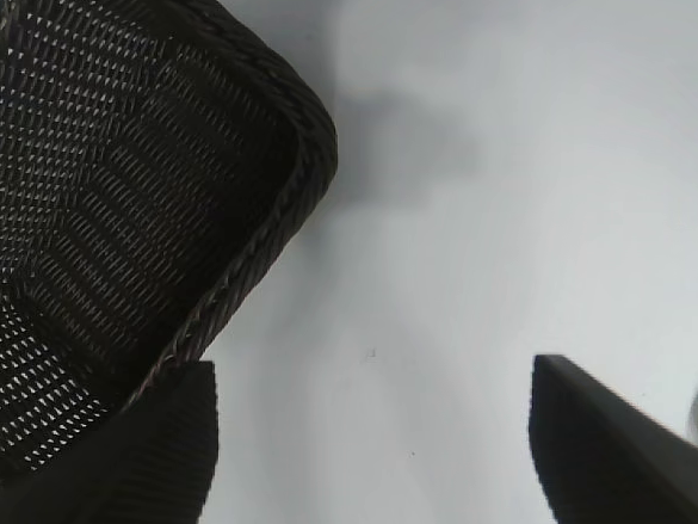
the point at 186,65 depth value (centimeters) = 35.9
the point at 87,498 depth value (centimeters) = 7.6
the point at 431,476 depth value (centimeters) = 34.1
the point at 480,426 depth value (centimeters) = 33.1
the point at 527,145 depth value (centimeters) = 31.1
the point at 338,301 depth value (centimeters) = 34.9
